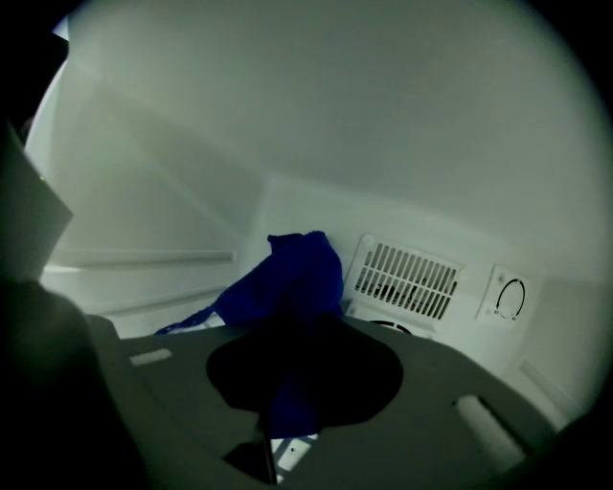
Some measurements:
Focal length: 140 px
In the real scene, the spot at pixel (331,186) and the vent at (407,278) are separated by 105 millimeters, point to point.
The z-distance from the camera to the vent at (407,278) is 106 millimeters.
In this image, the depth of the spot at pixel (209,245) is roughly 121 millimeters.
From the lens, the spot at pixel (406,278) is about 106 millimeters away.
